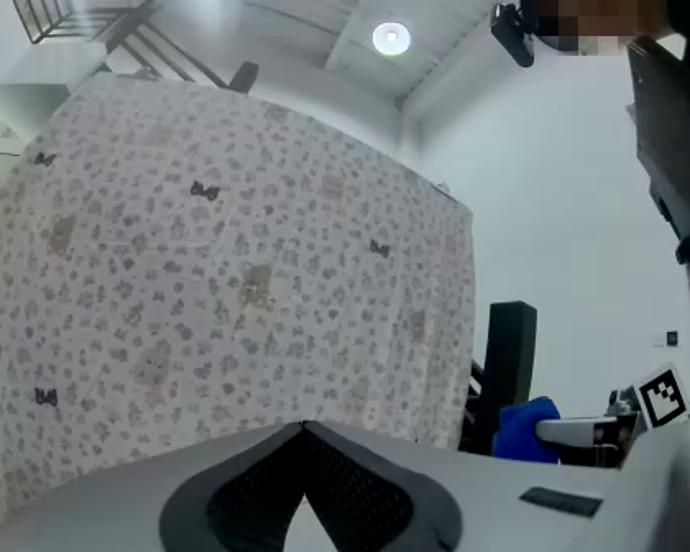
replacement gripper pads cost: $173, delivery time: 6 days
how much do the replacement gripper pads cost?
the replacement gripper pads cost $173.
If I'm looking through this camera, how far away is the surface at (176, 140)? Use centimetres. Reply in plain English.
Relative to the camera, the surface at (176, 140) sits at a depth of 61.4 centimeters.
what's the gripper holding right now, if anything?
nothing that i can see
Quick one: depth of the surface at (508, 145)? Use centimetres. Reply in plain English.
The surface at (508, 145) has a depth from the camera of 236.1 centimeters.
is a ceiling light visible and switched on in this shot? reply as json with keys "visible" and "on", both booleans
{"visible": true, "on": true}
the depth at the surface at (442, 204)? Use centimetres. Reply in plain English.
From the viewpoint of this photo, the surface at (442, 204) is 109.9 centimeters away.
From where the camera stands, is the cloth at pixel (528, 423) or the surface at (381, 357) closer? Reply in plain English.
Looking at the cloth at pixel (528, 423) and the surface at (381, 357), the camera sits closer to the cloth at pixel (528, 423).
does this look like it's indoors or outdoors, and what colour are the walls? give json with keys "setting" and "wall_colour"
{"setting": "indoors", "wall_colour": "white"}
